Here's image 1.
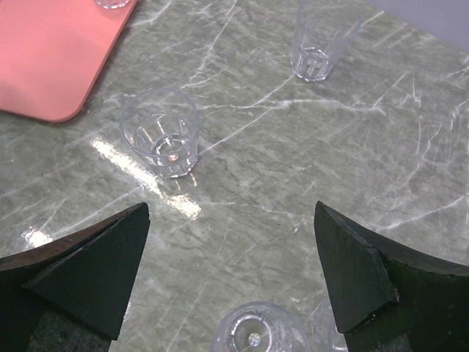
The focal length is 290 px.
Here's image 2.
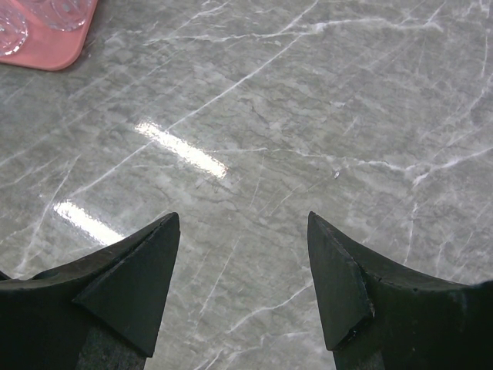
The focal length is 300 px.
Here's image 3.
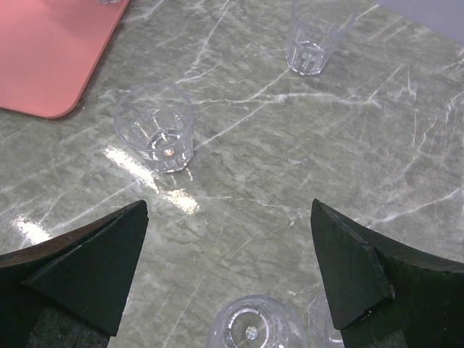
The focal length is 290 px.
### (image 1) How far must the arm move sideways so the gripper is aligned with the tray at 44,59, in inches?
11.6 in left.

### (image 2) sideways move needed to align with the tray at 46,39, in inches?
9.9 in left.

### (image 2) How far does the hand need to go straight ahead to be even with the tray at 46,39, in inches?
11.4 in.

